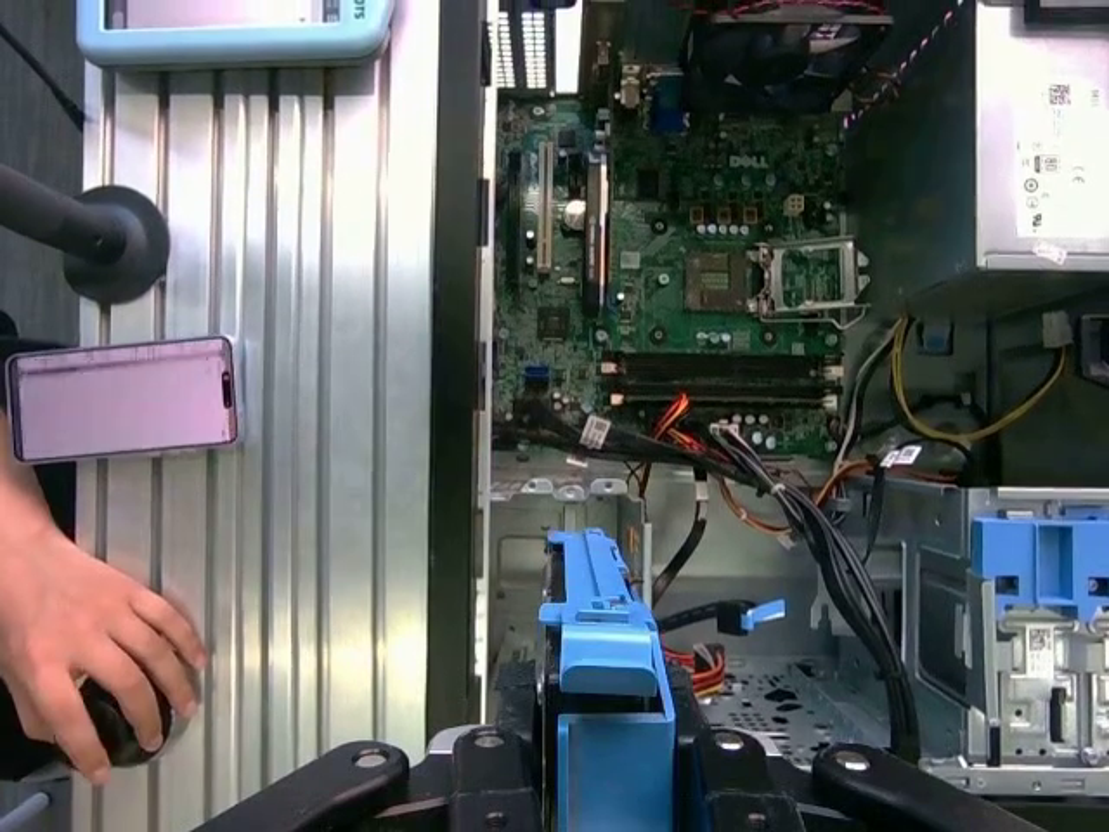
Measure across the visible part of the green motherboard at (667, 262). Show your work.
Physical size ≈ 19.4 cm
Opposite edges: (658, 410), (676, 132)
Size in the image = √((676 - 658)² + (410 - 132)²) = 279 px
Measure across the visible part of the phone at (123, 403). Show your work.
Physical size ≈ 7.7 cm
Opposite edges: (118, 345), (128, 453)
Size in the image = √((128 - 118)² + (453 - 345)²) = 108 px
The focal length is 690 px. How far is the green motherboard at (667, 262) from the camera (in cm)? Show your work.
Depth = focal length · physical size / size in the image = 690 · 19.4 / 279 = 48.0 cm
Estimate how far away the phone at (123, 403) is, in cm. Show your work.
Depth = focal length · physical size / size in the image = 690 · 7.7 / 108 = 49.2 cm
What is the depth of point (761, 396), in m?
0.458
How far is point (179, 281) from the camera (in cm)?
48.7
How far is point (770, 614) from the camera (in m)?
0.312
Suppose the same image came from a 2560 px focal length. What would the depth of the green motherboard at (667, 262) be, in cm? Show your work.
Depth = focal length · physical size / size in the image = 2560 · 19.4 / 279 = 178.0 cm
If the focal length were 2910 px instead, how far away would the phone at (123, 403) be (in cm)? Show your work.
Depth = focal length · physical size / size in the image = 2910 · 7.7 / 108 = 207.5 cm
